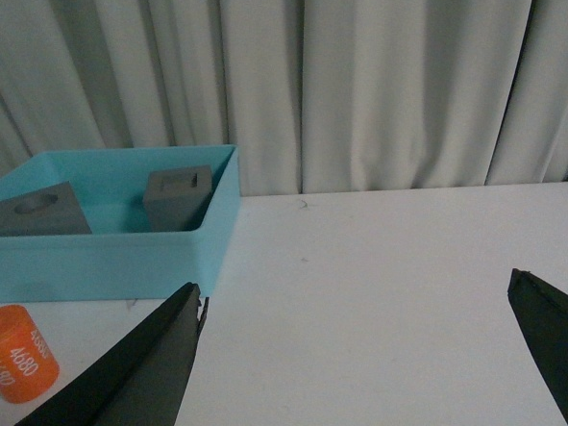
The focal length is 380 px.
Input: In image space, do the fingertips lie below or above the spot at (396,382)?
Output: In the 2D image, the fingertips are above the spot at (396,382).
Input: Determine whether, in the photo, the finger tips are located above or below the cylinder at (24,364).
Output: The finger tips appear above the cylinder at (24,364) in the photo.
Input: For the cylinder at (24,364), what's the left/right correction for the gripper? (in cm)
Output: It comes to 26.0cm to the left.
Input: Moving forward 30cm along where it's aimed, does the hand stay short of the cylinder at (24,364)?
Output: no
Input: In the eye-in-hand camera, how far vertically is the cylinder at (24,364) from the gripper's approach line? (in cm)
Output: That's 22.6cm down, gripper frame.
